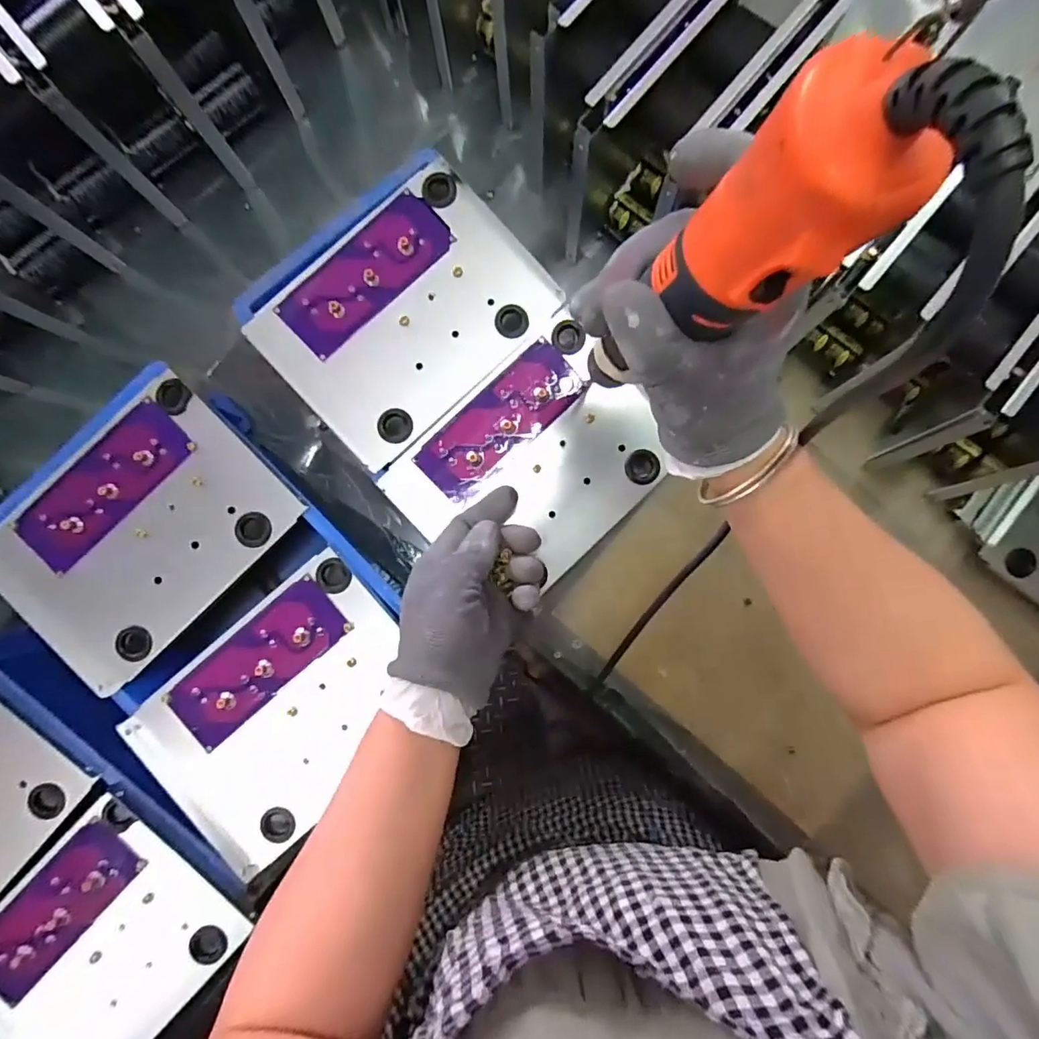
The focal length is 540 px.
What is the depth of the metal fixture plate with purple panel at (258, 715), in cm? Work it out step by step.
Edges: (181, 810), (394, 620)
Real size ≈ 21.2 cm
Apparent size = √((394 − 181)² + (810 − 620)²) = 285 px
Distance = focal length × real size / apparent size = 540 × 21.2 / 285 = 40.2 cm
